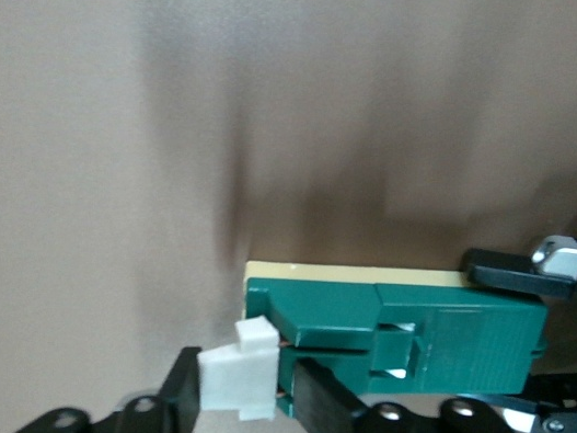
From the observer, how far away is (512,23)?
0.162m

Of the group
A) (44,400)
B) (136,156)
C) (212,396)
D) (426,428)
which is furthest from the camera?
(44,400)

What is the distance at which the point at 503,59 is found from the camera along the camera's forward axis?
166mm

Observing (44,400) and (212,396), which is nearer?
(212,396)

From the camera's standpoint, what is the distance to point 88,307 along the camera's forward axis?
0.629 feet

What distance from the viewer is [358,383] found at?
156 millimetres

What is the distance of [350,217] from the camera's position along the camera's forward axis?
0.604ft

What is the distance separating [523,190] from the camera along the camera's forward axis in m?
0.185

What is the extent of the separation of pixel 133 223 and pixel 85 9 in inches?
3.29

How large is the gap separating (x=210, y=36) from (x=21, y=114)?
0.266 ft

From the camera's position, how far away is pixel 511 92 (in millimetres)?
171

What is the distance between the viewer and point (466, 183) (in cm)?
18.2

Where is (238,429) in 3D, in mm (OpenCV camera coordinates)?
(-27, 112, 220)

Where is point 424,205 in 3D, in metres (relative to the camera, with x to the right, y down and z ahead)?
(0.058, -0.005, 0.184)

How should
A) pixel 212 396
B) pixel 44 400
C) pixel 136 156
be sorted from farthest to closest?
pixel 44 400 → pixel 136 156 → pixel 212 396

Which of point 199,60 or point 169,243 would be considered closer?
point 199,60

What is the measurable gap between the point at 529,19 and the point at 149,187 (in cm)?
16.2

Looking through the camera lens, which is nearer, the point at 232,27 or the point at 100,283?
the point at 232,27

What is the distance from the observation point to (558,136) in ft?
0.582

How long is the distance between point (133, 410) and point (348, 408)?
2.32 inches

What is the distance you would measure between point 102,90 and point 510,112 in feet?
0.533

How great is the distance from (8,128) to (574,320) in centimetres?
26.9

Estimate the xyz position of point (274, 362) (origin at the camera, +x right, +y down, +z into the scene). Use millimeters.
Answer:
(-5, 50, 146)
